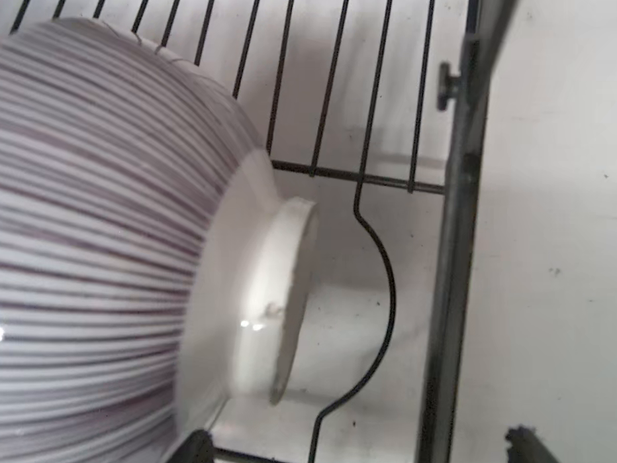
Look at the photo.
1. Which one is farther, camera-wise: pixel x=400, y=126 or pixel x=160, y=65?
pixel x=400, y=126
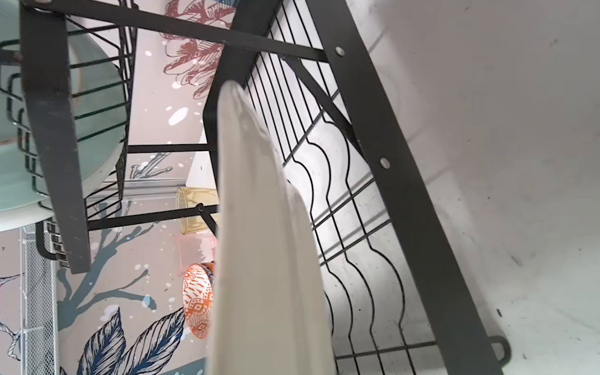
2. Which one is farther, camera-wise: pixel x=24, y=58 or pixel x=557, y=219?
pixel x=557, y=219
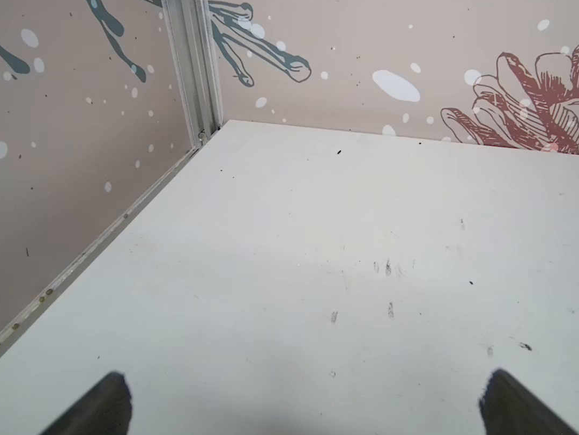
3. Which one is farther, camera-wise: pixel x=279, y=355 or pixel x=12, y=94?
pixel x=12, y=94
